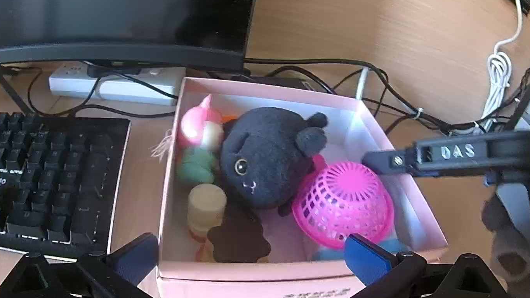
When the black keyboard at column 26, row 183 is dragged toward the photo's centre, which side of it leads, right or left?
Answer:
Right.
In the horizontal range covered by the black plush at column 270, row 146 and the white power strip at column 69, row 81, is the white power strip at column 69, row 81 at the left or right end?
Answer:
Left.
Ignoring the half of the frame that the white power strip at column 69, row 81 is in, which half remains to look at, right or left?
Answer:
Right.
